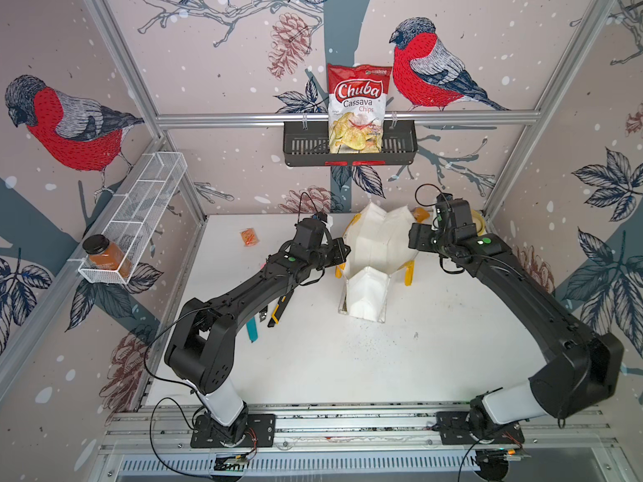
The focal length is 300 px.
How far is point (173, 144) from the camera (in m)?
1.020
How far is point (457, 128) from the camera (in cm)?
101.9
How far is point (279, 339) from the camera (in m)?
0.907
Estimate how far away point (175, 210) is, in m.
1.095
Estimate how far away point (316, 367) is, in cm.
85.3
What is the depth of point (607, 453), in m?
0.712
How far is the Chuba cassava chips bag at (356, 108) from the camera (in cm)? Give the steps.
Edge pixels: (328, 108), (385, 108)
True size ~ 16.6 cm
Size in the image = 385 - 328 = 57 px
Distance = focal length * true size / size in the image = 300 * 16.6 / 57 = 87.4 cm
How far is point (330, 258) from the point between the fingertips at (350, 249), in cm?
12.2
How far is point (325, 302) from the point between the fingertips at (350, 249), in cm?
21.9
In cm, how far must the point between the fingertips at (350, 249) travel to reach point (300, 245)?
22.6
